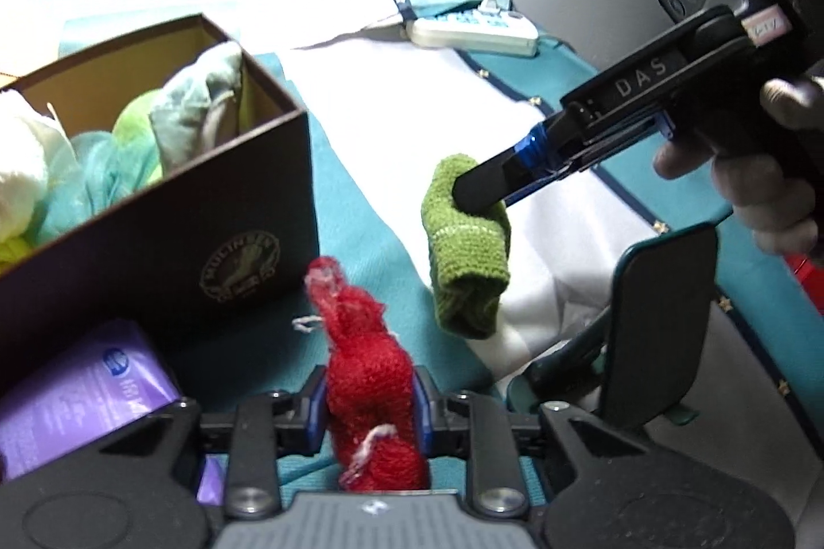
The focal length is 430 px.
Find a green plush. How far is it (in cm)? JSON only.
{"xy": [468, 248], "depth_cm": 17.0}
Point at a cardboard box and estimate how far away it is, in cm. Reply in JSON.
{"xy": [150, 261], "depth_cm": 15.4}
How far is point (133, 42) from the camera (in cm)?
24.9
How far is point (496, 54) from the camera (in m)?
0.478
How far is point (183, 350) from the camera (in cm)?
20.4
